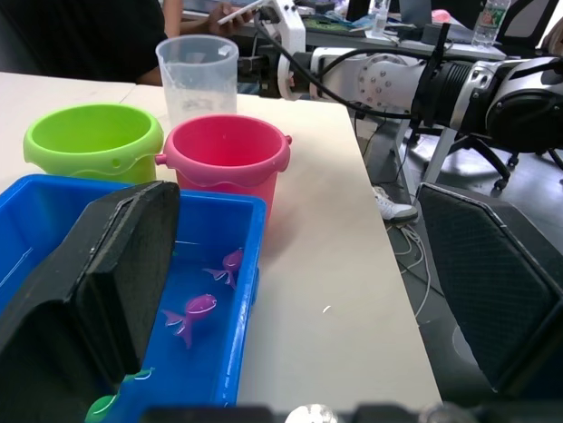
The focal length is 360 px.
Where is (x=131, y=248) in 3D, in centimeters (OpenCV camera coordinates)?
(-2.7, 0.7, 6.3)

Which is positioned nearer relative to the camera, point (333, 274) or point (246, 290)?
point (246, 290)

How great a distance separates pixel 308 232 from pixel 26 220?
24.4 cm

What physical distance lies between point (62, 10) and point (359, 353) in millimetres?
993

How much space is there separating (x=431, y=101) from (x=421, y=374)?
0.754 ft

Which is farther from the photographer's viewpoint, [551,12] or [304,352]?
[551,12]

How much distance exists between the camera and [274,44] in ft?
1.23

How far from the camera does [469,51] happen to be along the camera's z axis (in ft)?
3.21

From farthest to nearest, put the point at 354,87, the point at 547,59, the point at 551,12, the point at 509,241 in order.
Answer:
the point at 551,12, the point at 354,87, the point at 547,59, the point at 509,241

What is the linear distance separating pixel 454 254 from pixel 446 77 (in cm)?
28.3

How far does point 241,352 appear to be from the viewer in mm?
173

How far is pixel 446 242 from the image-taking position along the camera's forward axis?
0.08 metres

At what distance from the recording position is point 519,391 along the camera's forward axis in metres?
0.06

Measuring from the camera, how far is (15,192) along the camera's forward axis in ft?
0.85

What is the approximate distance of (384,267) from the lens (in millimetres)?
335

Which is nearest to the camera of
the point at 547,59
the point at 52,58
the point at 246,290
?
the point at 246,290

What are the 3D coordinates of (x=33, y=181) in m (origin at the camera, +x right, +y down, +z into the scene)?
(-0.193, -0.024, 0.274)

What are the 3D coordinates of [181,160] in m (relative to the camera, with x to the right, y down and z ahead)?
(-0.083, -0.042, 0.296)

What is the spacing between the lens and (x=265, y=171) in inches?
11.75

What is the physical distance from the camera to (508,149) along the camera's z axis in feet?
0.94

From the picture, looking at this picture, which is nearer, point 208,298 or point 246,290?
point 246,290

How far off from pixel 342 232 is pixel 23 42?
966 millimetres

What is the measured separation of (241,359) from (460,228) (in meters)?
0.13
